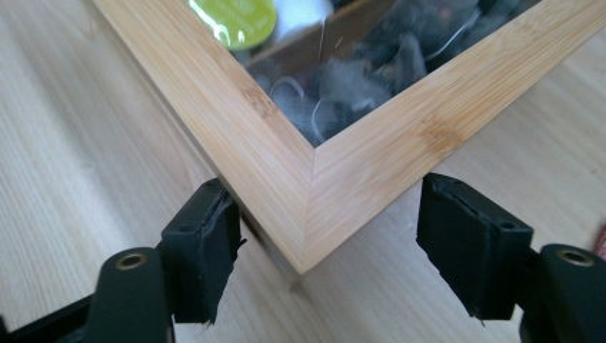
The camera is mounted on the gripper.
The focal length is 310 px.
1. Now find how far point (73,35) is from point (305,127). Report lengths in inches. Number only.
8.0
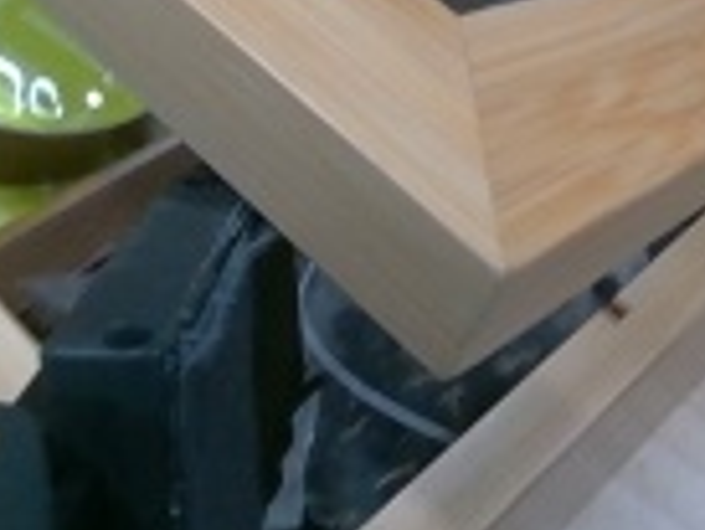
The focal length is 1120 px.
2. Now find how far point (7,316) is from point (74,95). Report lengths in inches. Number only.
1.9
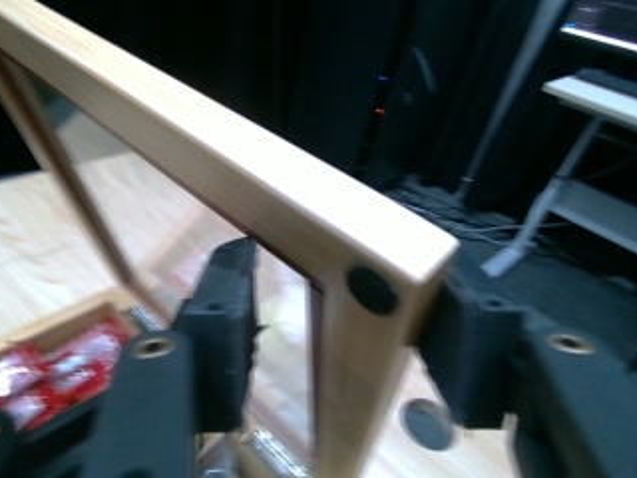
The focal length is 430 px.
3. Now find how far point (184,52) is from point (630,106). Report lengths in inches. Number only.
51.5
